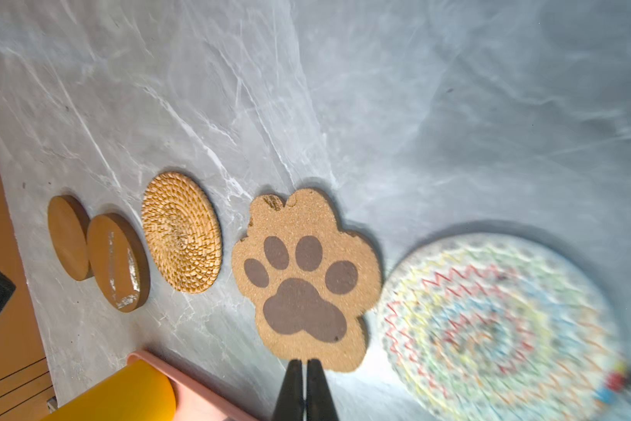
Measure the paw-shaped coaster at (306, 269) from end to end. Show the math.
True size ≈ 12.2 cm
Endpoints: (285, 358), (324, 195)
Size in pixels = √((324 - 285)² + (358 - 195)²) = 168 px
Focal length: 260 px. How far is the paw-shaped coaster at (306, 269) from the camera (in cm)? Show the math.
Depth = focal length · true size / size in pixels = 260 · 12.2 / 168 = 18.9 cm
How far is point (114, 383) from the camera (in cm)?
26.8
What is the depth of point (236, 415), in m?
0.237
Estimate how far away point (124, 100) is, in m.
0.246
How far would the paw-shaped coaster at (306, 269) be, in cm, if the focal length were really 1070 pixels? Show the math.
Depth = focal length · true size / size in pixels = 1070 · 12.2 / 168 = 77.7 cm
